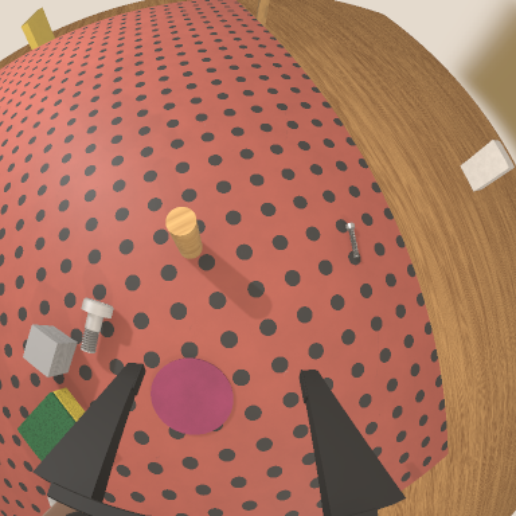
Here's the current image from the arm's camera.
**Tell me whether the surface at (x=15, y=411) or the surface at (x=129, y=169) is closer to the end effector's fingertips.**
the surface at (x=129, y=169)

**TCP to the sponge at pixel (x=50, y=421), side/vertical/depth components? A rough figure will do.**
left 221 mm, down 167 mm, forward 18 mm

**How far must the end effector move forward until its tips are level with the bolt at pixel (x=352, y=238)? A rough figure will do.**
227 mm

**sideways offset the surface at (x=350, y=163) vs gripper
A rough figure will do.**
right 179 mm

**How far should the end effector advance along its axis to be level with the bolt at pixel (x=93, y=323)? A rough figure will do.**
114 mm

**How much farther forward along the approach axis is the cylinder than the fingertips? A rough figure will do.**
138 mm

**Suppose you drive the end effector forward by 200 mm. Would you still come up short of the coaster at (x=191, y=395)?**
no

